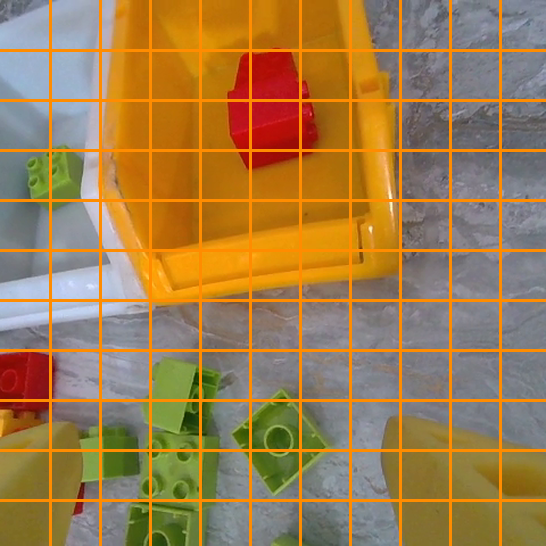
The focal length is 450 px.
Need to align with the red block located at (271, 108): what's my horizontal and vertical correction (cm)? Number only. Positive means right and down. [+2.3, -5.1]
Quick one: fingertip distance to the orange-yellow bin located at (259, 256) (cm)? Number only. 11.5
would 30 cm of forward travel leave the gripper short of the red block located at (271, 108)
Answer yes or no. No
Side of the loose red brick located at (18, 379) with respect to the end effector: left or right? left
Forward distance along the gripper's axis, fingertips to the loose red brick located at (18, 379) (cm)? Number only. 13.2
